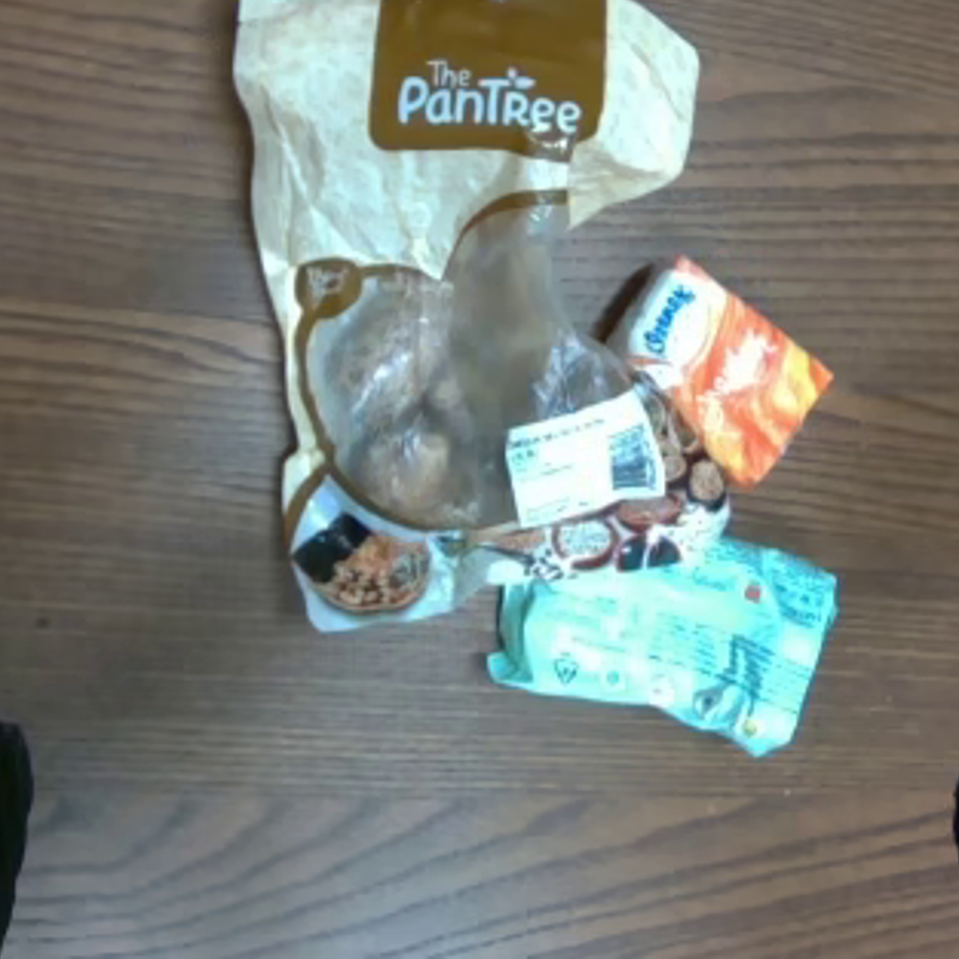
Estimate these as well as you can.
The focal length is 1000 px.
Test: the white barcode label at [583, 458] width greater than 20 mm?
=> Yes
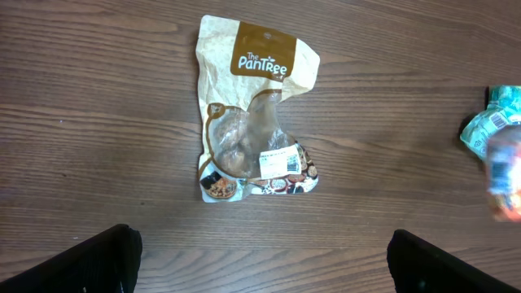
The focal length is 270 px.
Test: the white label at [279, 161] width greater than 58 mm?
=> No
